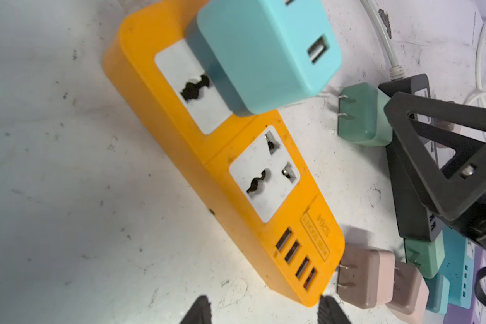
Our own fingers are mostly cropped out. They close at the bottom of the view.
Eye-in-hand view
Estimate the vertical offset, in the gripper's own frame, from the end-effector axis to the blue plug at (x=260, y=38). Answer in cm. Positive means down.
-8.4

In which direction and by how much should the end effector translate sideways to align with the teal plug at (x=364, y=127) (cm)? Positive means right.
+7.5

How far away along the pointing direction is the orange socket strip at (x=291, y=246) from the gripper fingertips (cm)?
4.9

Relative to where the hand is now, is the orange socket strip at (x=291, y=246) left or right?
right

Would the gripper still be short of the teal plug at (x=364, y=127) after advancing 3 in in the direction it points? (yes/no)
yes

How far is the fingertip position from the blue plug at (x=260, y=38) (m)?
0.088

